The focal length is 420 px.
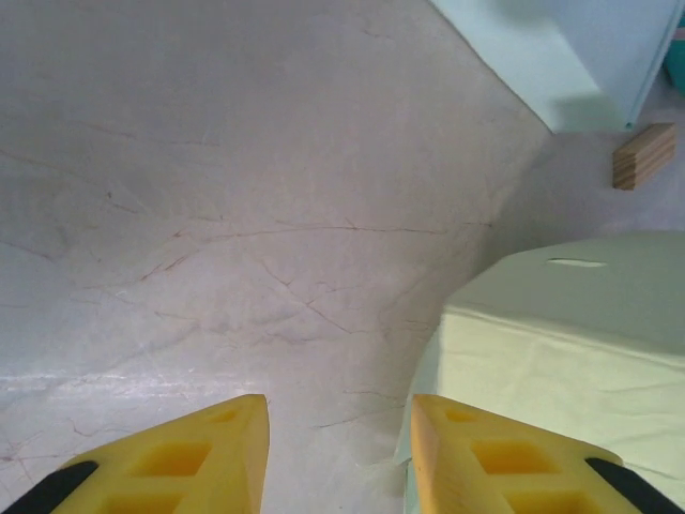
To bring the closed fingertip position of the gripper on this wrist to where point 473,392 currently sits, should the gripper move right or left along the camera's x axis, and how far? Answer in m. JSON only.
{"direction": "right", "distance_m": 0.050}

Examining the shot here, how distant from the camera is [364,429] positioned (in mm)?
224

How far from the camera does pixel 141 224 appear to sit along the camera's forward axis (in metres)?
0.140

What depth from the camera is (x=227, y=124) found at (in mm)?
148

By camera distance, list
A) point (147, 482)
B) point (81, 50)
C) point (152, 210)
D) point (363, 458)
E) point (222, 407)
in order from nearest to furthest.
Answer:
point (147, 482) < point (222, 407) < point (81, 50) < point (152, 210) < point (363, 458)

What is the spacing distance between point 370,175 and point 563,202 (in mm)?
164

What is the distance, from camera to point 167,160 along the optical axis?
140 millimetres

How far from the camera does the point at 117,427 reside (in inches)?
5.96

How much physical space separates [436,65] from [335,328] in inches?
5.11

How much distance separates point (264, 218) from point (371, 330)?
8.2 centimetres

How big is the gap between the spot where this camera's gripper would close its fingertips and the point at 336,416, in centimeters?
12.6

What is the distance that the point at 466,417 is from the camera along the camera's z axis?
7.8cm

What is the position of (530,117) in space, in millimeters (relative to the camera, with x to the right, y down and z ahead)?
(111, -81, 239)

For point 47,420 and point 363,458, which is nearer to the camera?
point 47,420

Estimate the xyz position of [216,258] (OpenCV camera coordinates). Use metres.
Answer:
(-0.045, 0.000, 0.157)

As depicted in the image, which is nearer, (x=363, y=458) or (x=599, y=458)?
(x=599, y=458)

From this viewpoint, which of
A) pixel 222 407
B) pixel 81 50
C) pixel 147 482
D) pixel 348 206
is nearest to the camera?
pixel 147 482

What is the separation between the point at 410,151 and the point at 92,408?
0.165 metres

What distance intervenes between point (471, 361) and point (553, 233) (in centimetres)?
16.8

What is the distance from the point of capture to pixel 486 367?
5.96 inches

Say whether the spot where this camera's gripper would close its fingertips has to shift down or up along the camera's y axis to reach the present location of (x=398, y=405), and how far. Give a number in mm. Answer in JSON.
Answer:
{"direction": "down", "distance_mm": 47}

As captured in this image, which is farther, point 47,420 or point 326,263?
point 326,263

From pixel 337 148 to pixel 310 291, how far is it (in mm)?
62

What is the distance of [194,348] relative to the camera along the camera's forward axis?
6.32 inches

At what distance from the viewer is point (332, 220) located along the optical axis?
18.1cm

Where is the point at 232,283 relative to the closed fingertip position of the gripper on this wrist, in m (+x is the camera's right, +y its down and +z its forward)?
(-0.041, -0.026, 0.070)

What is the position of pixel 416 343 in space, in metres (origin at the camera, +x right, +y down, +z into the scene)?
(0.044, 0.046, 0.230)
